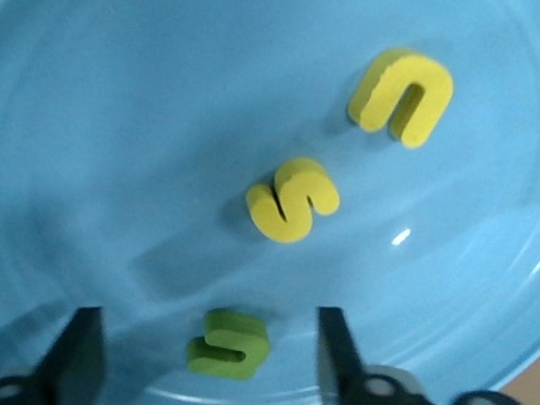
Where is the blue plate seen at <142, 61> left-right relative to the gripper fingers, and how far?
Left: 1.5 cm.
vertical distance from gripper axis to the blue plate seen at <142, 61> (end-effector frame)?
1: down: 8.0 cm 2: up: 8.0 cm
2: up: 8.0 cm
